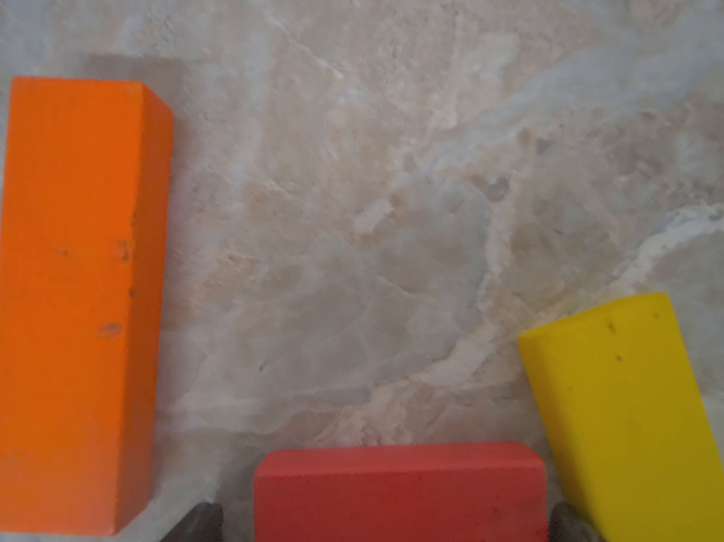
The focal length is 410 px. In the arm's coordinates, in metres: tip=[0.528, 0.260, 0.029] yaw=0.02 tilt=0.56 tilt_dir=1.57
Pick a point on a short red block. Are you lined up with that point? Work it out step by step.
Short red block: at (401, 533)
Spot straight below the gripper: (382, 522)
Gap right in the picture ≈ 0.004 m
Gap up in the picture ≈ 0.001 m
Picture right, in the arm's axes = (cos(yaw), sin(yaw)) = (cos(0.02), sin(0.02)) = (1.000, 0.020)
Picture up, in the arm's axes = (-sin(yaw), cos(yaw)) = (-0.020, 1.000)
Move = gap right * picture right + gap up * picture up = 0.004 * (1.000, 0.020) + 0.001 * (-0.020, 1.000) = (0.004, 0.001) m
New position = tip + move = (0.528, 0.260) + (0.004, 0.001) = (0.532, 0.261) m
Length of the move = sqrt(0.004^2 + 0.001^2) = 0.004 m
Lined up (within 0.02 m)? 0.004 < 0.02, so yes
